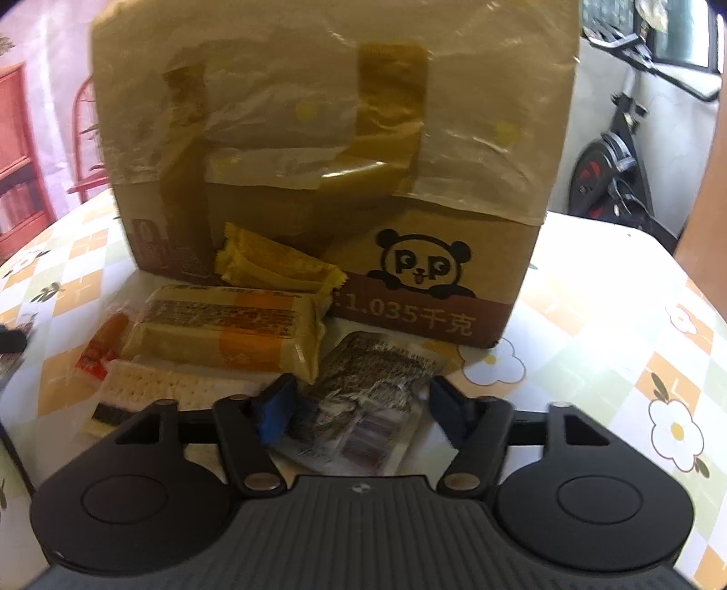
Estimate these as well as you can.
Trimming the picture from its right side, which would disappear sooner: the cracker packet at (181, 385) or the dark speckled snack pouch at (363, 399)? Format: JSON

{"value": "the dark speckled snack pouch"}

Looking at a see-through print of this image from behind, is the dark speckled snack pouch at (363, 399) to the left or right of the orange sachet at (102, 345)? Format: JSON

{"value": "left"}

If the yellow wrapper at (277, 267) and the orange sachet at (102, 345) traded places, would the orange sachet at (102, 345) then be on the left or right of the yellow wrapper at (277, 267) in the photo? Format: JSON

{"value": "right"}

